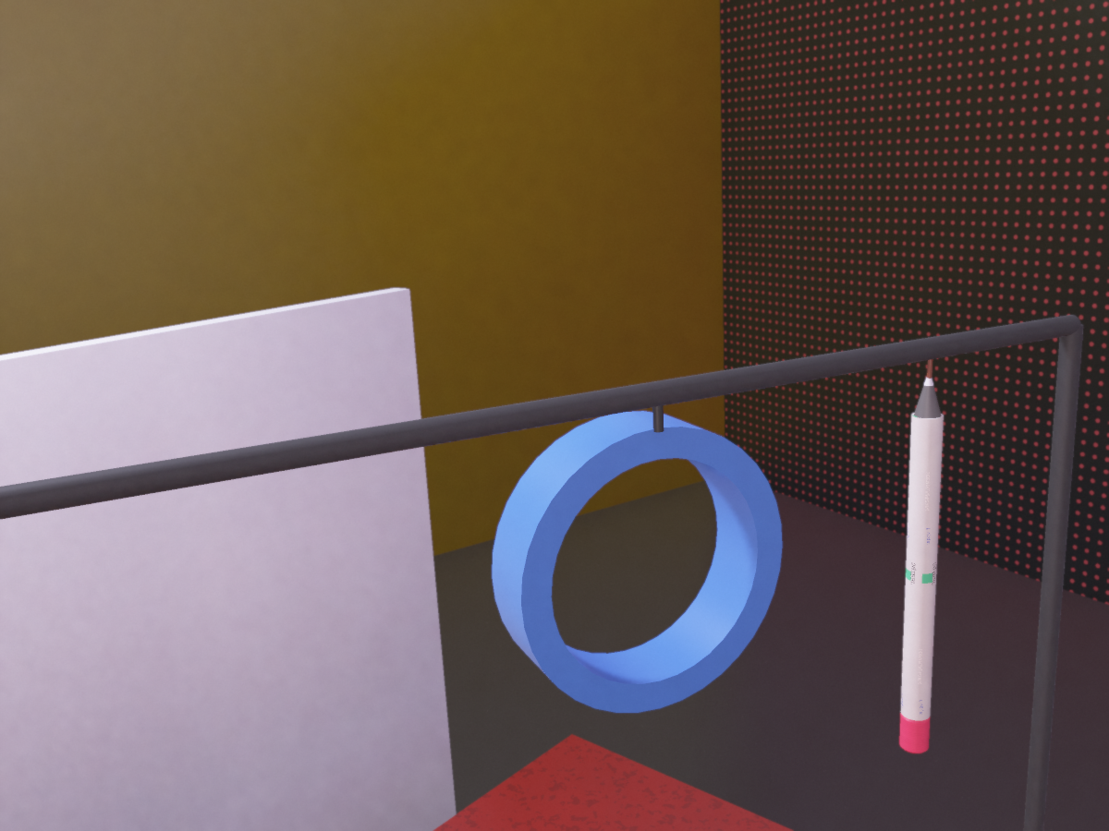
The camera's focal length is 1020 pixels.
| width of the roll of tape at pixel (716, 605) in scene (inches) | 3.7 |
